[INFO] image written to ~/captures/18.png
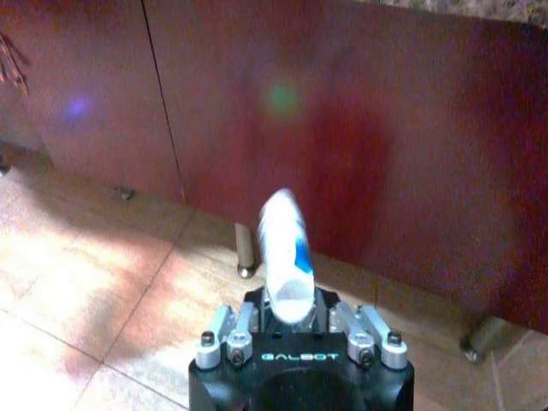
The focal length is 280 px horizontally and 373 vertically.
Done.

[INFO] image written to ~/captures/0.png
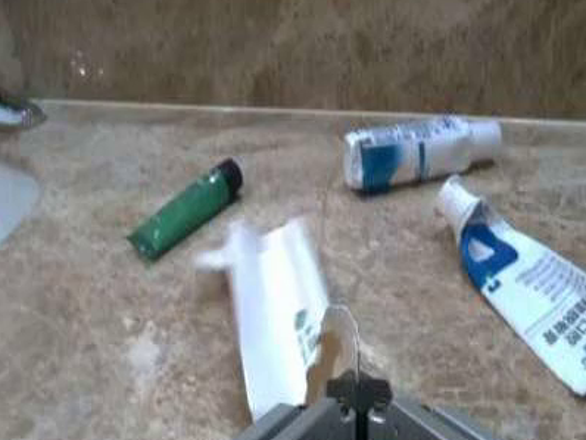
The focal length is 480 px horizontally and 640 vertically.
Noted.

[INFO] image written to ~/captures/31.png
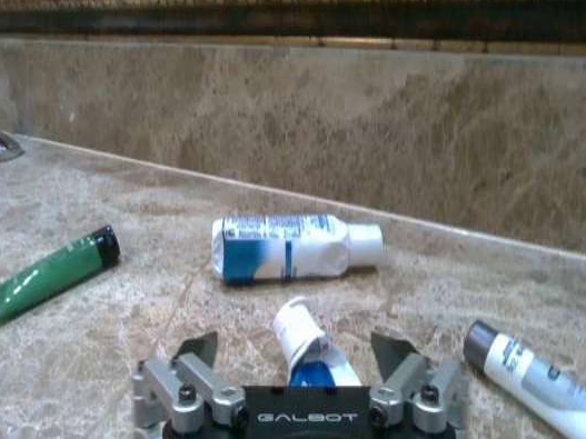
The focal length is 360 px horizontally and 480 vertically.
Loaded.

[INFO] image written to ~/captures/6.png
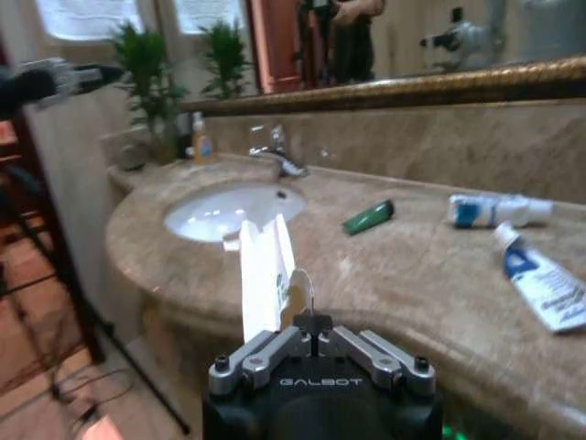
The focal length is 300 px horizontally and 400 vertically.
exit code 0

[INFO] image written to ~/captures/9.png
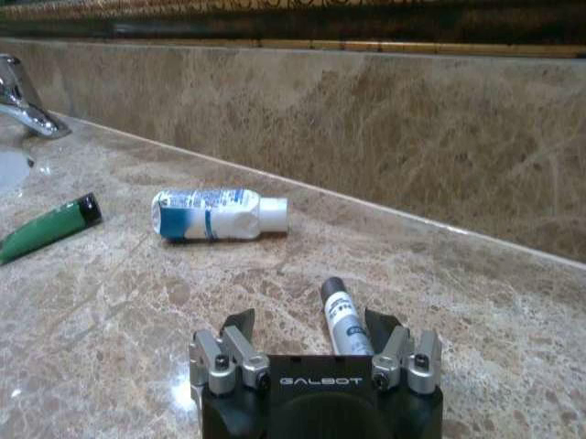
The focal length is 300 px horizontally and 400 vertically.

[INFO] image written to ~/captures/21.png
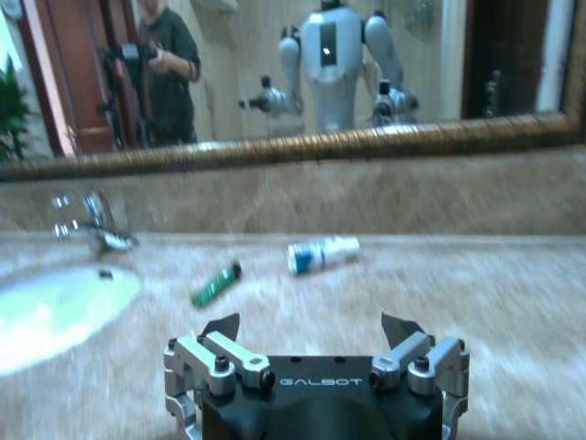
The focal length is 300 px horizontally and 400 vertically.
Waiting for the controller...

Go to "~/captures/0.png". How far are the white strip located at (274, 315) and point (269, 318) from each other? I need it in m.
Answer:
0.004 m.
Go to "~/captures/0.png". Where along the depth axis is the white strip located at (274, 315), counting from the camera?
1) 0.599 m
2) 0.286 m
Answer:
2
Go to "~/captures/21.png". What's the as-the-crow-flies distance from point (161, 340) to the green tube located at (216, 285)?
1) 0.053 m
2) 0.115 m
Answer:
2
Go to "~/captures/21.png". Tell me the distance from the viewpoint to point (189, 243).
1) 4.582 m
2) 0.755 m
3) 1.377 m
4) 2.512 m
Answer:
2
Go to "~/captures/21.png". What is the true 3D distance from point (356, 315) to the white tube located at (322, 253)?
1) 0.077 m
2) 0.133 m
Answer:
2
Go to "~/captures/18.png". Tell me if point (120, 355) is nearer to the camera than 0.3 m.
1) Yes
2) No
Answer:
2
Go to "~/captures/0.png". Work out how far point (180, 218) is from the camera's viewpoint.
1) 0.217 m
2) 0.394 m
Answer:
2
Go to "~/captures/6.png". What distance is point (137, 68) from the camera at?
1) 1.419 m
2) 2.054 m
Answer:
1
